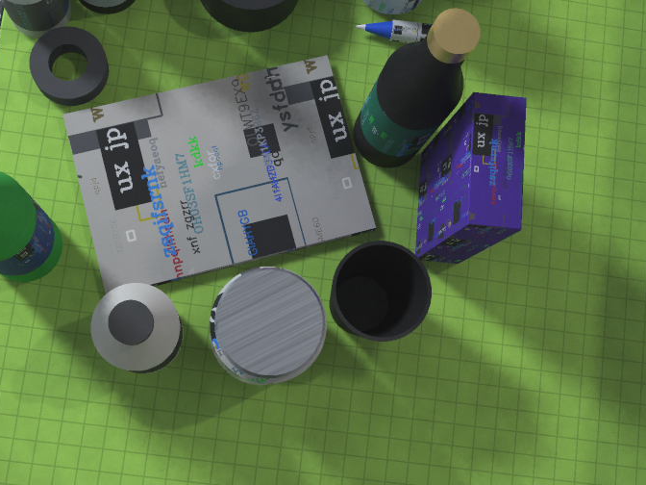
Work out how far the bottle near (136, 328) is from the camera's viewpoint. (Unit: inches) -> 24.4
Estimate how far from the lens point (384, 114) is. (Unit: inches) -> 27.0
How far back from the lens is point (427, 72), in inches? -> 24.1
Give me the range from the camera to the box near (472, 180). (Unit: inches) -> 24.8
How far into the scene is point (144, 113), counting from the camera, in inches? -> 30.3
